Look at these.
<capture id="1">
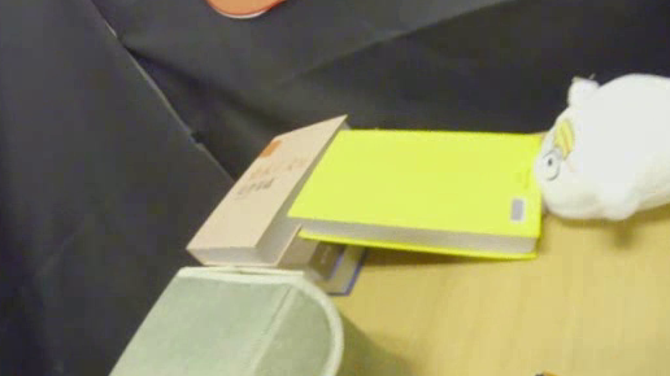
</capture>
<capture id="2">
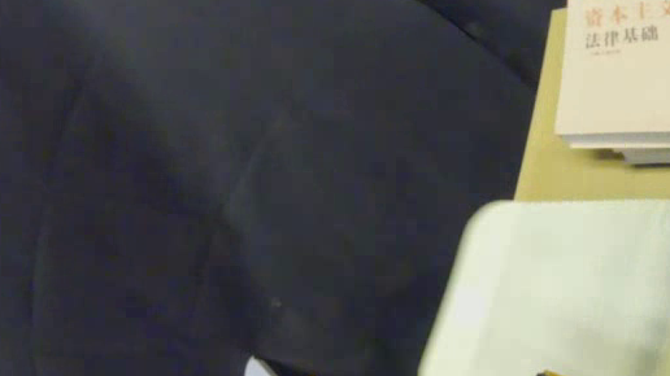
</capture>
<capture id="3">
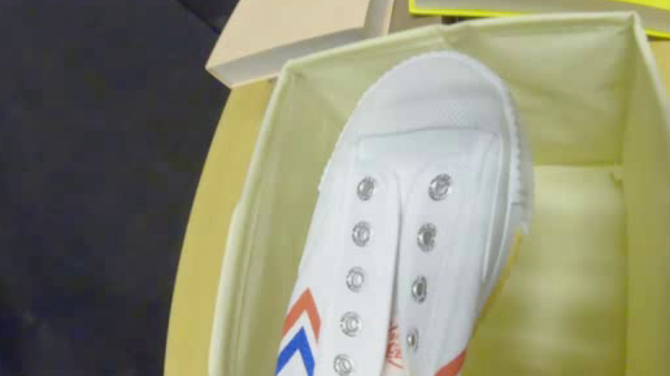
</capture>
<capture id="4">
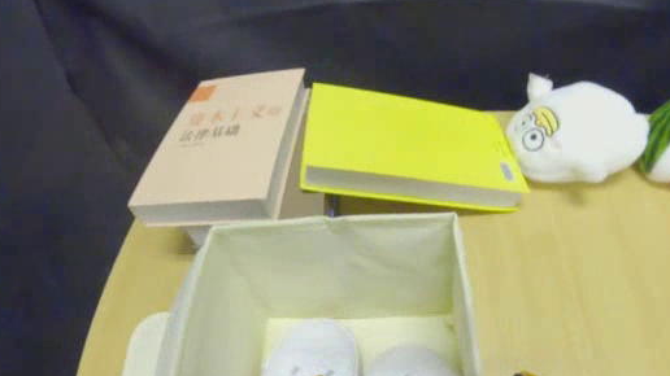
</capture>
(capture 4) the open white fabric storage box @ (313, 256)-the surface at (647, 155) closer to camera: The open white fabric storage box @ (313, 256)
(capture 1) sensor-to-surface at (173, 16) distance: 73.7 centimetres
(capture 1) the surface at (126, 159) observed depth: 90.1 centimetres
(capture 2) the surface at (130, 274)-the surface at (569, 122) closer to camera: The surface at (569, 122)
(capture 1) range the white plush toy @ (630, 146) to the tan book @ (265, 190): 40.3 centimetres
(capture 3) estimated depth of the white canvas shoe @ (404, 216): 13.3 centimetres
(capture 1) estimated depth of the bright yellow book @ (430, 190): 41.4 centimetres
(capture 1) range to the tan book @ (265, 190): 51.6 centimetres
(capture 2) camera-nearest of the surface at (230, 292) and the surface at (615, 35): The surface at (615, 35)
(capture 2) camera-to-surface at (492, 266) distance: 50.0 centimetres
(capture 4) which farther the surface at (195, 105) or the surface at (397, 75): The surface at (397, 75)
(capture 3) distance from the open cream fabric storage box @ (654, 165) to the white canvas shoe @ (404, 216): 12.3 centimetres
